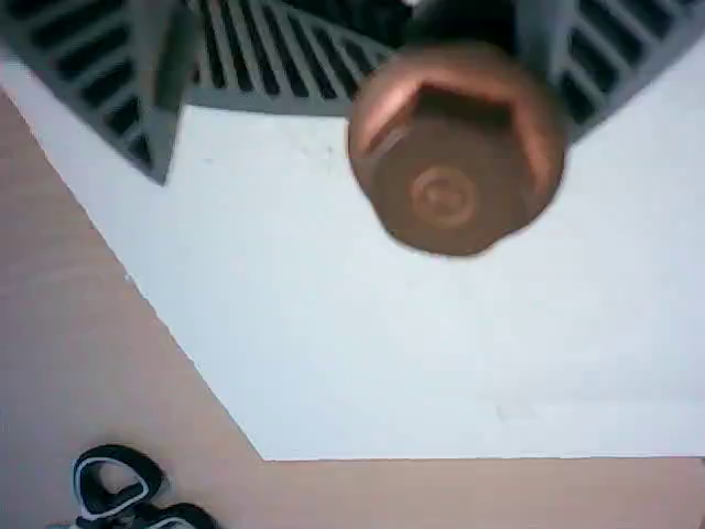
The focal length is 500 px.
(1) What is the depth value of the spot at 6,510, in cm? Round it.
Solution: 22 centimetres from the camera.
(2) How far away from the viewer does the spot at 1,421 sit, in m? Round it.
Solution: About 0.22 metres from the camera.
